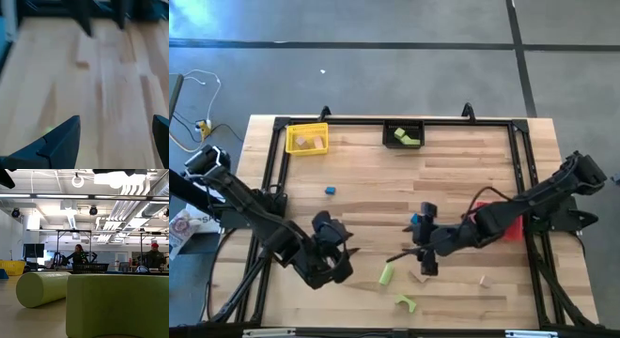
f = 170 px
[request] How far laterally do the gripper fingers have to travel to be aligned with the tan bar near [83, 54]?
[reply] Left: 5.9 centimetres.
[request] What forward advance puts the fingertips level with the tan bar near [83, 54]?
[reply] Approximately 33.7 centimetres.
